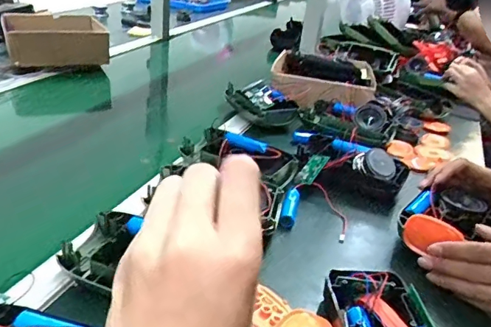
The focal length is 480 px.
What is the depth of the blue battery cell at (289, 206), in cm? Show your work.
Opposite edges: (294, 187), (284, 229)
Actual size ≈ 5.5 cm
Size in pixels = sqrt((294 - 284)^2 + (229 - 187)^2) = 43 px
Distance = focal length * actual size / size in pixels = 480 * 5.5 / 43 = 61.4 cm
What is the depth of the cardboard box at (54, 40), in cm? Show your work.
Opposite edges: (4, 40), (109, 40)
Actual size ≈ 23.6 cm
Size in pixels = 109 - 4 = 105 px
Distance = focal length * actual size / size in pixels = 480 * 23.6 / 105 = 107.9 cm
